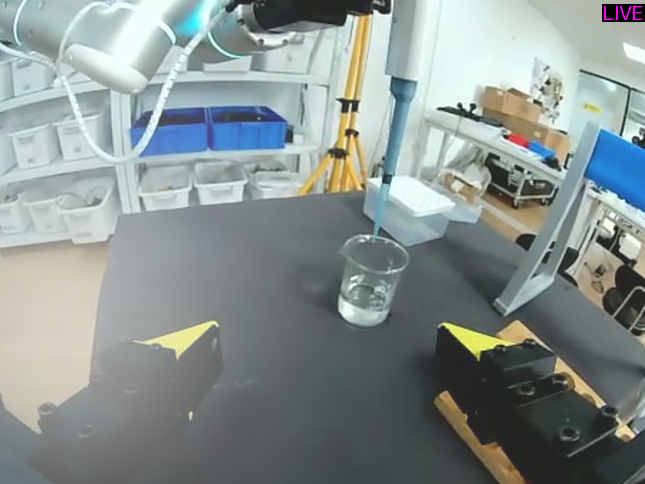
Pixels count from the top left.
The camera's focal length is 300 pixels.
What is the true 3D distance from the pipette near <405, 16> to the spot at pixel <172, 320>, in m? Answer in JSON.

{"result_m": 0.35}

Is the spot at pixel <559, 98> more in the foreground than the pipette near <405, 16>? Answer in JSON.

{"result": false}

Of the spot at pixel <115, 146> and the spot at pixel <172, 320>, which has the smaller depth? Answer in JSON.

{"result": "spot at pixel <172, 320>"}

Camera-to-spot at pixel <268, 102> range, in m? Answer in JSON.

{"result_m": 1.99}

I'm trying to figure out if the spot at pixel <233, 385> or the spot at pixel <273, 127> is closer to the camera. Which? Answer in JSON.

{"result": "spot at pixel <233, 385>"}

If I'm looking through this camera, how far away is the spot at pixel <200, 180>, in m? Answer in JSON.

{"result_m": 1.78}

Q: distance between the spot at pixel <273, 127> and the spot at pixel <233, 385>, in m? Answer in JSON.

{"result_m": 1.46}

